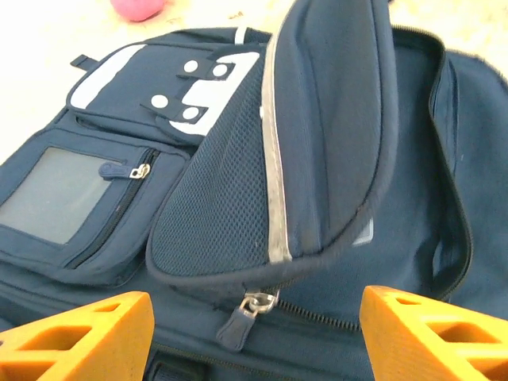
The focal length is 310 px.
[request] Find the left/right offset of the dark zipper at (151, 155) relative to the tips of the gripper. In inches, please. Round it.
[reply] left by 3 in
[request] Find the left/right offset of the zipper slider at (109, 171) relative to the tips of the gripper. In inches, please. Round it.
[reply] left by 5 in
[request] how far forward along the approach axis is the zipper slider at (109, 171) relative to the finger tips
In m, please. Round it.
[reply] roughly 0.15 m
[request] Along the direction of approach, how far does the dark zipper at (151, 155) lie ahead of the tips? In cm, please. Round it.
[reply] roughly 17 cm
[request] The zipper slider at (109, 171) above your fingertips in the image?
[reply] yes
